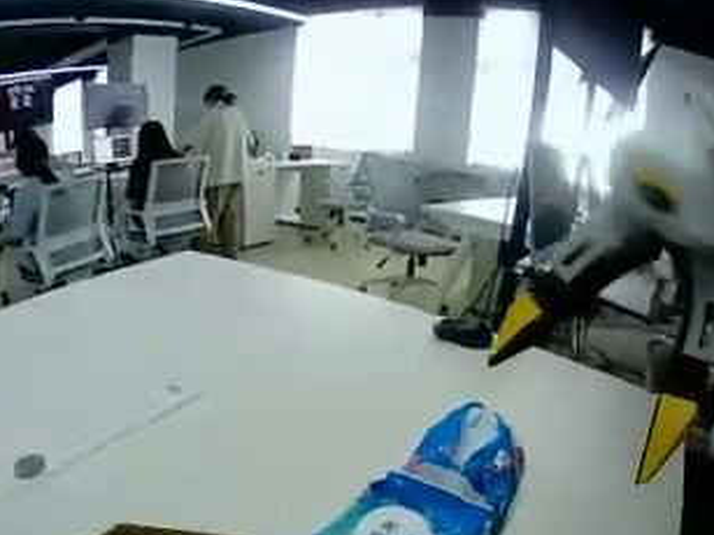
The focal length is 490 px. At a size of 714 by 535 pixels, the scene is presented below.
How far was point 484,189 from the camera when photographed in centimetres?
420.0

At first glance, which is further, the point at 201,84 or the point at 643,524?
the point at 201,84

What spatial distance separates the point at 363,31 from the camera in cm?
463.8

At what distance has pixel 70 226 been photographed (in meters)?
2.33

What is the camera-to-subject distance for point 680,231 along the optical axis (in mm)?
220

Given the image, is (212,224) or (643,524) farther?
(212,224)

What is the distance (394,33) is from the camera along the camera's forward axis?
450.2 cm

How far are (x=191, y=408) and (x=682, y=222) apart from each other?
52.2 centimetres

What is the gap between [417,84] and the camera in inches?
176.65

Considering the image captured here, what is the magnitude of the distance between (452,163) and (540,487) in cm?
421.9

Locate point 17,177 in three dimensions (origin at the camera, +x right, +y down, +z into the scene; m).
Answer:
(-2.020, -0.698, 2.466)

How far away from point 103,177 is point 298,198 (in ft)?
7.60

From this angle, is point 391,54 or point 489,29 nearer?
point 489,29

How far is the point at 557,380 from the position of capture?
2.244ft

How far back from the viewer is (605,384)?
2.254 feet

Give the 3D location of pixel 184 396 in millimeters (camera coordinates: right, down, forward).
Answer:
(-213, 152, 562)

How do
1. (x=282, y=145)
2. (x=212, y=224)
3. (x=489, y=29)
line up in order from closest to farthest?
1. (x=212, y=224)
2. (x=489, y=29)
3. (x=282, y=145)

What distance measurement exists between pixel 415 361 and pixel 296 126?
189.61 inches

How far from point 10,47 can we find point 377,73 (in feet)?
14.13

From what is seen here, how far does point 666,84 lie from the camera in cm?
329.5

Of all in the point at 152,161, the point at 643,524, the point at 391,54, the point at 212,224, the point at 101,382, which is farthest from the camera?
the point at 391,54

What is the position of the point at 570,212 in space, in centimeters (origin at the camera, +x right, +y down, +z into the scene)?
(50.8, -15.5, 110.3)

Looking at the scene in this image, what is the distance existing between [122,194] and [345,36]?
299.0cm
